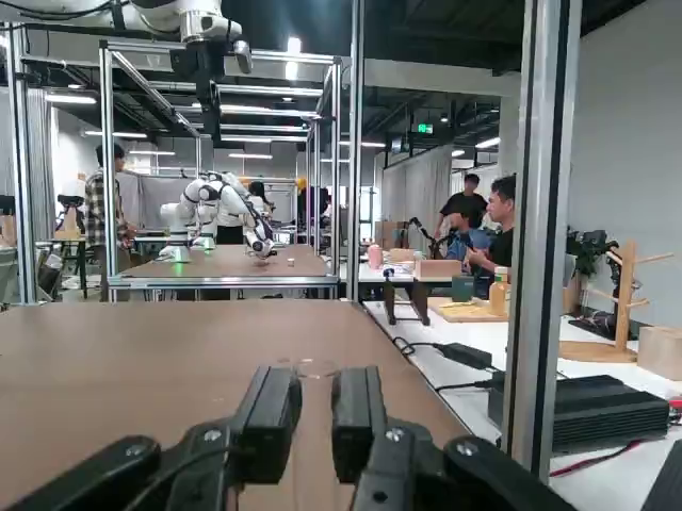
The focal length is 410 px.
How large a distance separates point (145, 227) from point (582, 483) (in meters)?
5.878

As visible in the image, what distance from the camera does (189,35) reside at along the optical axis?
0.818 m

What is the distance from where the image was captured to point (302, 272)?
251.6 cm

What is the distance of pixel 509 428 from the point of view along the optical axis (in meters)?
0.465

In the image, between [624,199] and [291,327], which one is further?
[624,199]

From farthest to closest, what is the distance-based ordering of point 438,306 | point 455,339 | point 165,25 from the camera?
point 438,306 > point 455,339 > point 165,25

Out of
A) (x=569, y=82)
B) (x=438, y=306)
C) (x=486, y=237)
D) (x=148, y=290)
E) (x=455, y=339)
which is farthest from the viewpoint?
(x=486, y=237)

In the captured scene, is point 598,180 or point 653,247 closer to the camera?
point 653,247

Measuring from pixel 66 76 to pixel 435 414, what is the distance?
654.8cm

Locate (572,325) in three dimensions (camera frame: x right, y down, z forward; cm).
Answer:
(74.9, 21.5, 134.2)

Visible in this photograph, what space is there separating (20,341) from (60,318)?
9.34 inches

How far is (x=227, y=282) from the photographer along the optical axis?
2231 mm

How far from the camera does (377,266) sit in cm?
278.2

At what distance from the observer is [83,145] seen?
239.77 inches

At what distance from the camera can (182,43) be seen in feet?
2.755

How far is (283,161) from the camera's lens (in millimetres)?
5739

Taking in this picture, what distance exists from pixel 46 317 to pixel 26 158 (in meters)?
0.644

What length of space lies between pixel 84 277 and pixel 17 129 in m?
3.985

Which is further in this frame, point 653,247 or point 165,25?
point 653,247

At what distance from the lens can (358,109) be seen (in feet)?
5.211

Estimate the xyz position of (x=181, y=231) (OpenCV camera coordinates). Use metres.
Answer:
(-1.129, -0.197, 2.858)

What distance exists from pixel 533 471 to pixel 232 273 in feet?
7.075

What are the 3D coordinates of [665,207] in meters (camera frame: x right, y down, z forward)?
(3.032, -0.499, 3.855)
